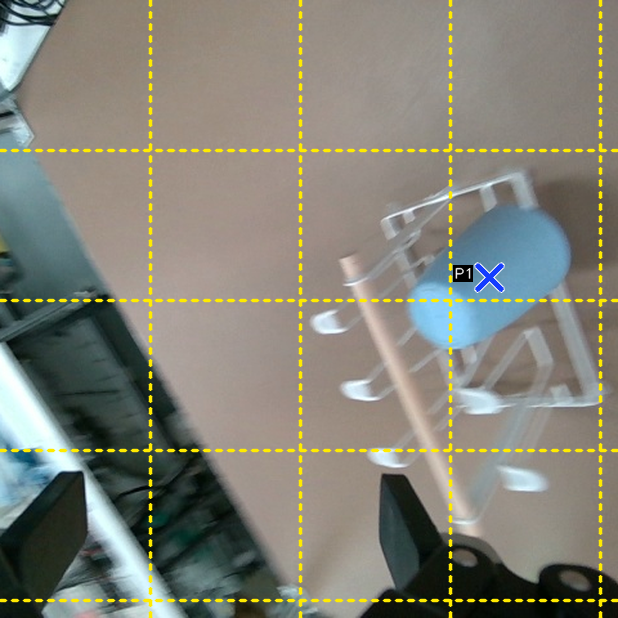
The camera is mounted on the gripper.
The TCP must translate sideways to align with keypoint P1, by 15.7 cm right.
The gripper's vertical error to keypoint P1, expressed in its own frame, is 7.2 cm up.
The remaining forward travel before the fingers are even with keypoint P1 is 16.8 cm.
